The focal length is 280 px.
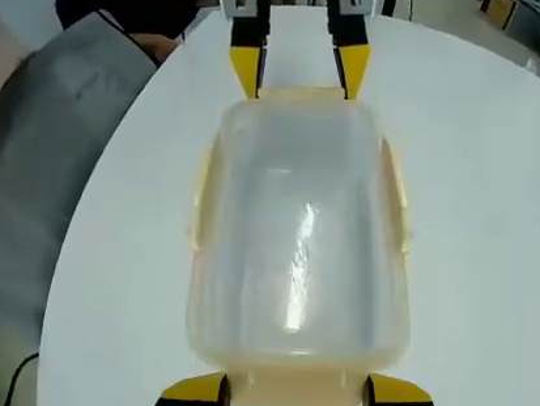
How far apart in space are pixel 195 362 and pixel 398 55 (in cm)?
49.6

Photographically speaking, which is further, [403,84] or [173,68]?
[173,68]

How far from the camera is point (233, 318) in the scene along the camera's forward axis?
0.169 metres

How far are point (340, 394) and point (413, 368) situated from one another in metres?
0.112

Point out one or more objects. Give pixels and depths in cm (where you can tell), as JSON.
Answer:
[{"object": "clear plastic food container", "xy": [298, 227]}, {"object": "round white table", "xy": [501, 208], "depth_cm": 22.1}]

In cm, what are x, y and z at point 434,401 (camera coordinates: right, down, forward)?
(12.6, 14.9, 14.2)

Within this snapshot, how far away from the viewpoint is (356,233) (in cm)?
19.4

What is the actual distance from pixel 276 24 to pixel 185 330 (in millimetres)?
522

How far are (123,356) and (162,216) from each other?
133 mm

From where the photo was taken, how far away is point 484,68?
0.378m

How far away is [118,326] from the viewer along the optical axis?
19.6 cm

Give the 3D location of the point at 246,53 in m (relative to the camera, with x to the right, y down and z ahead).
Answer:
(-0.019, -0.110, 0.179)

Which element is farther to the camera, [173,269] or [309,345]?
[173,269]

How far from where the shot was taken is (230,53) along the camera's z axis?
0.590 ft

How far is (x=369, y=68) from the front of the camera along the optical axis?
350 mm

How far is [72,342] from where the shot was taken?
0.189m

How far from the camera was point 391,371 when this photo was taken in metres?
0.161

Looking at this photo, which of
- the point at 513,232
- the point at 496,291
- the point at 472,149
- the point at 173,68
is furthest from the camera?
the point at 173,68
